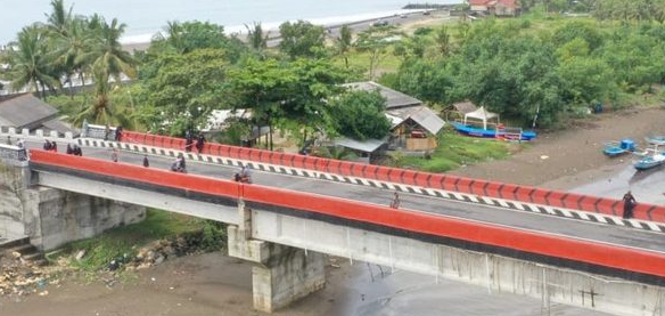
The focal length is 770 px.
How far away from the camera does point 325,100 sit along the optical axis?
46854mm

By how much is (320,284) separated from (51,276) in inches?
497

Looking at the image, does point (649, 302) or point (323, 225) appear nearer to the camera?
point (649, 302)

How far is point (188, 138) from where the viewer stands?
140ft

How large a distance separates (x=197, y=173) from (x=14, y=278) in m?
9.67

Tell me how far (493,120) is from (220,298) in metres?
38.9

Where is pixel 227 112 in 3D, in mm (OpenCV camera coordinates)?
(-7213, -3135, 52753)

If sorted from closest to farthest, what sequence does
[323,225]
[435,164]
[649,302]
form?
[649,302]
[323,225]
[435,164]

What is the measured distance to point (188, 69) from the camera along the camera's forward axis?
153 feet

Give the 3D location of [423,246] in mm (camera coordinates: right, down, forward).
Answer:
(3147, 3075, 26790)

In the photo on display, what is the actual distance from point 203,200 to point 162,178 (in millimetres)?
2175

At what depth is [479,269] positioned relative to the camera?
25.6 meters

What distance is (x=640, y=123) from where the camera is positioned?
71.7 metres

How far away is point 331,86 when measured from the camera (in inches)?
1864

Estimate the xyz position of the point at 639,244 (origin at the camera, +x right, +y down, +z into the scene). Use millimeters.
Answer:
(9739, 2740, 24411)

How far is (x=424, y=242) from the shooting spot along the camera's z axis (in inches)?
1045

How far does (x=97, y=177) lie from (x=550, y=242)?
21.4 meters

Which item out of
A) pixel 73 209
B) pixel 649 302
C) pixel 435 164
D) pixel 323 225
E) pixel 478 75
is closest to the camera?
pixel 649 302

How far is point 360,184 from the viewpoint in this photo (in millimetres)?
32951

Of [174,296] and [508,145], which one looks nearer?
[174,296]

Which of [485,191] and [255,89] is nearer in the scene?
[485,191]

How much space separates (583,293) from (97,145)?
93.9ft

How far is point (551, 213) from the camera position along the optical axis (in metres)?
27.7
